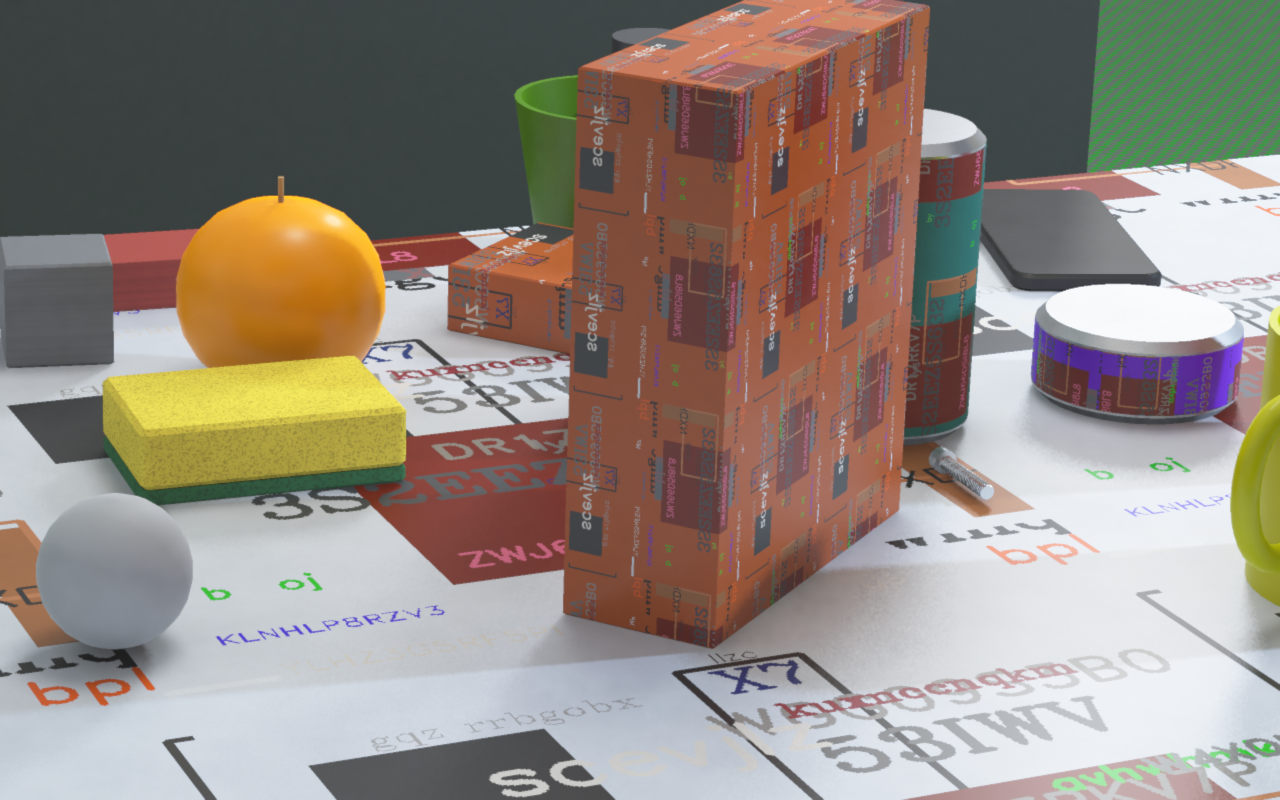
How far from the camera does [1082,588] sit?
124.2 centimetres

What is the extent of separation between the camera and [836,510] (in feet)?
4.109

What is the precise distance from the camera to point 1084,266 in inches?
62.56

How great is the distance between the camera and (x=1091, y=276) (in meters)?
1.578

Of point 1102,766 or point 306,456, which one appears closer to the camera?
point 1102,766

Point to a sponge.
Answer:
[253,430]

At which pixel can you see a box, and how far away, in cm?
(739, 308), 114.6 cm

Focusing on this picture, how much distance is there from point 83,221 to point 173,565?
0.730 meters

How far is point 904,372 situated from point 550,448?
0.505 ft

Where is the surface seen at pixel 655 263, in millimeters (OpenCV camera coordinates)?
(5, -45, 1147)

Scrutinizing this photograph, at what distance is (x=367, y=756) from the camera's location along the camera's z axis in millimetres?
1090

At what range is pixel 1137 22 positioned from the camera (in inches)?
239.09

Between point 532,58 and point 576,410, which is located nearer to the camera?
point 576,410

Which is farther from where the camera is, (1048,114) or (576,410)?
(1048,114)

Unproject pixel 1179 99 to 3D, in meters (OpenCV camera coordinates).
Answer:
(0.854, -0.476, 5.560)

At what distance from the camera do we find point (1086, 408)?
1.413 meters

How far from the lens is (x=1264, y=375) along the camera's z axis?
1.234 metres

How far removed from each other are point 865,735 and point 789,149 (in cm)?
19.5

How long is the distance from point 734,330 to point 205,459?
242 mm
